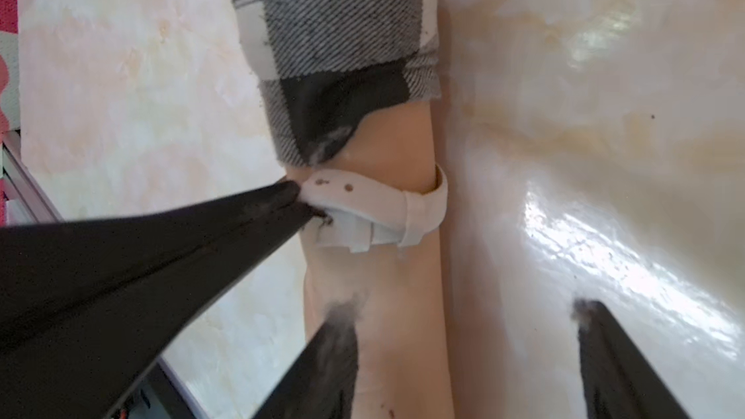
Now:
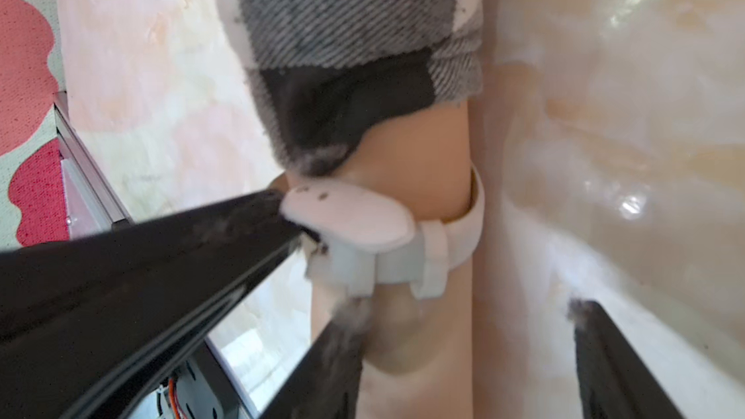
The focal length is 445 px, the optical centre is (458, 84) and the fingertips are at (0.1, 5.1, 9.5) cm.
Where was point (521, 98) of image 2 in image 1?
[449, 104]
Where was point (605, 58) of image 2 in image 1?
[500, 70]
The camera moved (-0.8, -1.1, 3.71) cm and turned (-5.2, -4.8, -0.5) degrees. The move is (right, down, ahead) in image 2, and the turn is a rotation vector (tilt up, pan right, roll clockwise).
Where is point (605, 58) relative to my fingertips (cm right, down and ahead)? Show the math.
Same point in image 1: (500, 70)
Lens distortion: small
Without the rotation = (500, 70) rotated by (5.2, 4.8, 0.5) degrees = (539, 29)
Disparity in x = 539 - 605 = -66 px
Pixels from centre = 539 - 458 = 81 px
Depth = (focal length * move right - pixels from centre * move ahead) / disparity = (445 * (-0.8) - 81 * 3.71) / (-66) = (-356 - 300.51) / (-66) = -656.51 / (-66) = 9.9 cm
Right of the camera = (x - centre x) * depth / focal length = (605 - 458) * 9.9 / 445 = 3.3 cm
Down from the camera = (y - centre y) * depth / focal length = (58 - 84) * 9.9 / 445 = -0.6 cm
From the fingertips = (right, down, depth) - fingertips = (3.3, -0.6, 9.9) - (0.1, 5.1, 9.5) = (3.2, -5.7, 0.4) cm
Would closing now pinch that exact spot? no
